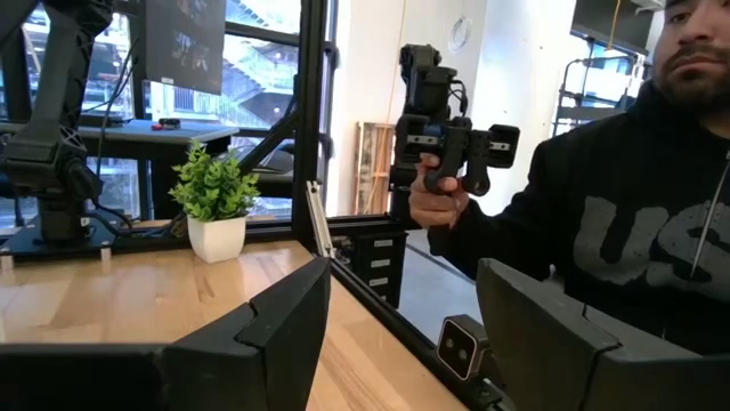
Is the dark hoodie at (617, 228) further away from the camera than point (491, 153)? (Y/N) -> Y
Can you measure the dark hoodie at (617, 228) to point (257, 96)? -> About 128.8 inches
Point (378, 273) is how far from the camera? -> About 31.5 inches
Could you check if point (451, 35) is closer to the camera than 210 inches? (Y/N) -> Y
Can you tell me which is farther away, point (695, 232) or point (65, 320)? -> Point (695, 232)
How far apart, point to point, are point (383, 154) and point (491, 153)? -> About 125.6 inches
